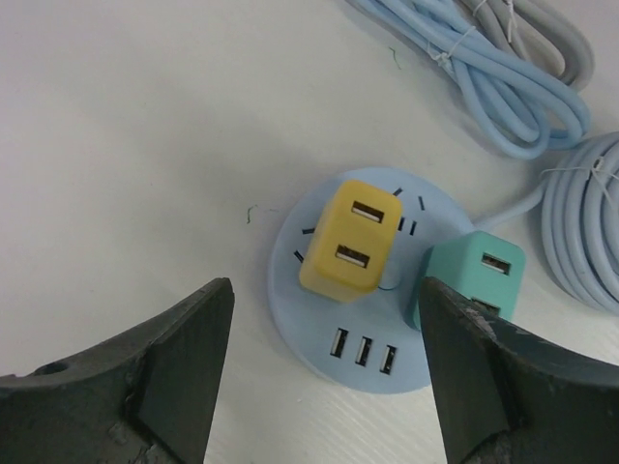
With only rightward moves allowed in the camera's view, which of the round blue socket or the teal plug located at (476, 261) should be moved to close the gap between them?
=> the round blue socket
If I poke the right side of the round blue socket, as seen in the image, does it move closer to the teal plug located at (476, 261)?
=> no
